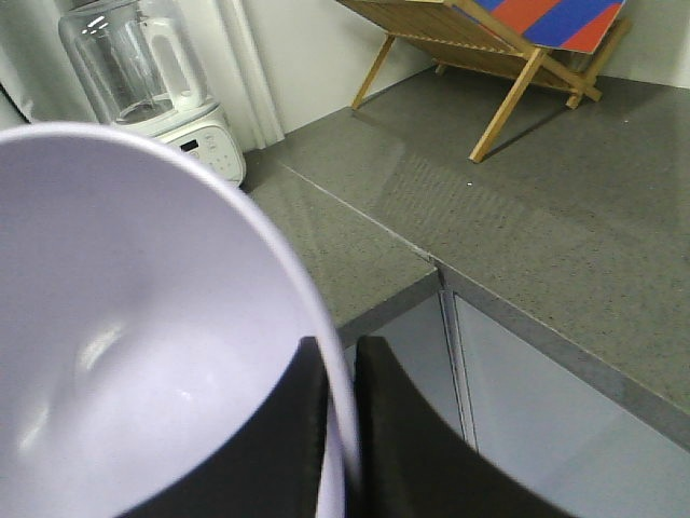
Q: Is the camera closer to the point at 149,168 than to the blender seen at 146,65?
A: Yes.
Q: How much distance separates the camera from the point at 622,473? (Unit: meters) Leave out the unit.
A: 0.579
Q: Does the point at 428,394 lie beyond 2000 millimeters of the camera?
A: No.
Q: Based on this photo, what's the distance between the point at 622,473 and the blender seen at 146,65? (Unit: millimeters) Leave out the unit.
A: 951
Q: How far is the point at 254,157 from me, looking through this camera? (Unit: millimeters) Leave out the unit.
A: 1152
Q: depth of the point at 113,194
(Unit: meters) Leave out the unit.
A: 0.140
